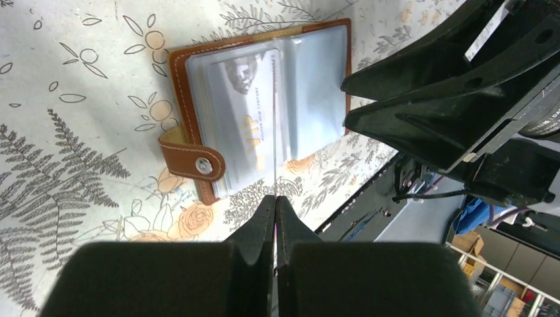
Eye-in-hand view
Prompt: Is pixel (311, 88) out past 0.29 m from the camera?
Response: No.

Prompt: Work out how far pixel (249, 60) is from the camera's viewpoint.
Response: The camera is 17.1 cm from pixel (249, 60).

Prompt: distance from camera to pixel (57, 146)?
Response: 13.3 cm from the camera.

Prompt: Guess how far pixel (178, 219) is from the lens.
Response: Maybe 19.2 cm.

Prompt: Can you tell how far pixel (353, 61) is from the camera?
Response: Depth: 25.8 cm.

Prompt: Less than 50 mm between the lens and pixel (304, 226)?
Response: No.

